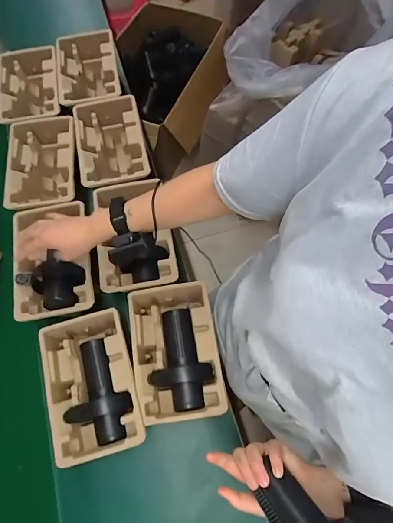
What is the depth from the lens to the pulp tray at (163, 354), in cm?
62.1
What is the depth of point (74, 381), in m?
0.57
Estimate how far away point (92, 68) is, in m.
0.80
